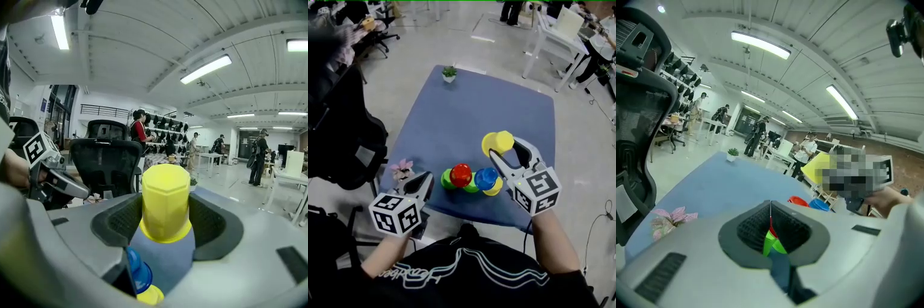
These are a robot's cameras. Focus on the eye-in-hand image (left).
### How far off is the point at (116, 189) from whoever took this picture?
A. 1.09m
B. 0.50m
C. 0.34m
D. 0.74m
D. 0.74m

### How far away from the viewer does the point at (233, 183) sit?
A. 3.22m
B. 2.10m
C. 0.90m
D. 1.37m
B. 2.10m

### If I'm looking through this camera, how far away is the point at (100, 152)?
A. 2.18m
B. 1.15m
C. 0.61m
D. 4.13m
C. 0.61m

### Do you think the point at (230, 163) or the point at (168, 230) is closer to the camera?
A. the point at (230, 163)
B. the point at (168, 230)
B. the point at (168, 230)

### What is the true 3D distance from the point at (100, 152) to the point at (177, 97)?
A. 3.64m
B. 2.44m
A. 3.64m

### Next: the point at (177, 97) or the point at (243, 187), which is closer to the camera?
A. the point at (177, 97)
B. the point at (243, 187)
B. the point at (243, 187)

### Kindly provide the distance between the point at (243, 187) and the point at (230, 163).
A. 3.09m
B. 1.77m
A. 3.09m

